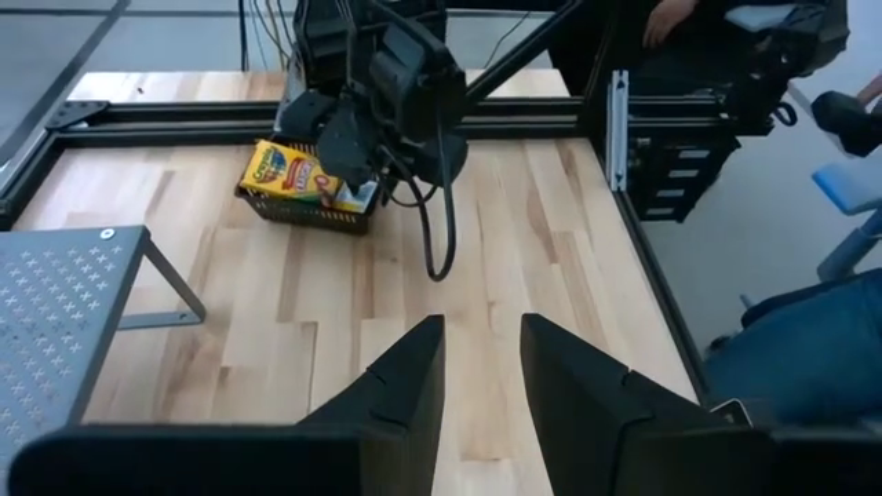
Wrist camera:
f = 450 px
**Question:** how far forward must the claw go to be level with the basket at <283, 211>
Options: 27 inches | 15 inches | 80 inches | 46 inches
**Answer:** 15 inches

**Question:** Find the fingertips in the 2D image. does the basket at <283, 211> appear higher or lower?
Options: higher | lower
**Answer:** higher

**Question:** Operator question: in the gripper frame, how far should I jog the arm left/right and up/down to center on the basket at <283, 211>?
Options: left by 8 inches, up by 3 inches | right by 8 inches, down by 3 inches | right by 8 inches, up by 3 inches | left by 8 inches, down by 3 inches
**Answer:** left by 8 inches, down by 3 inches

